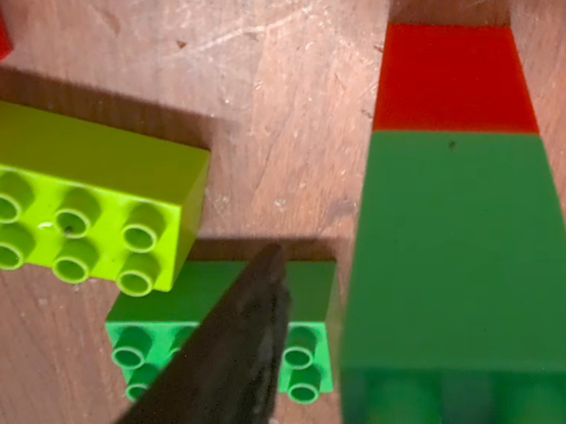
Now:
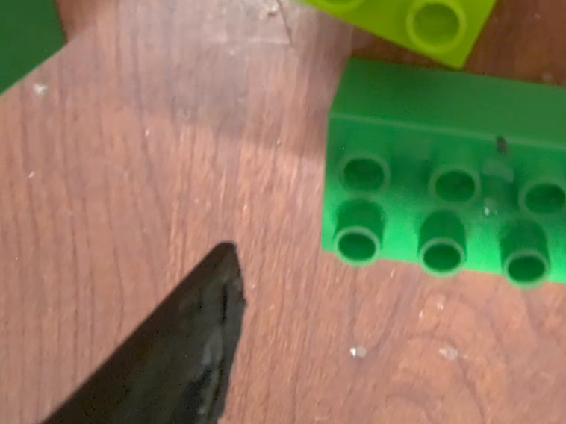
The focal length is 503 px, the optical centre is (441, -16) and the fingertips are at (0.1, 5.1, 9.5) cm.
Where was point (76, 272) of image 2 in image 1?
[0, 400]
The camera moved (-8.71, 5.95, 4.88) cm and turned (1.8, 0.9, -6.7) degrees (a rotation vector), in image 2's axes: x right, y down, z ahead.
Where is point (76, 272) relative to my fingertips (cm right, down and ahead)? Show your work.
Same point in image 1: (0, 400)
Lens distortion: small
Without the rotation = (0, 400) rotated by (-1.8, -0.9, 6.7) degrees = (-74, 376)
Disparity in x = -74 - 76 = -150 px
Pixels from centre = -74 - 441 = -515 px
Depth = (focal length × move right - pixels from centre × move ahead) / disparity = (503 × (-8.71) - (-515) × 4.88) / (-150) = (-4381.13 - (-2513.2)) / (-150) = -1867.93 / (-150) = 12.5 cm
Right of the camera ≈ -9.1 cm
Down from the camera ≈ 6.7 cm
Offset = (right, down, depth) - fingertips = (-9.1, 6.7, 12.5) - (0.1, 5.1, 9.5) = (-9.2, 1.6, 3.0) cm
If I closed now, would that point be between the fingertips? no
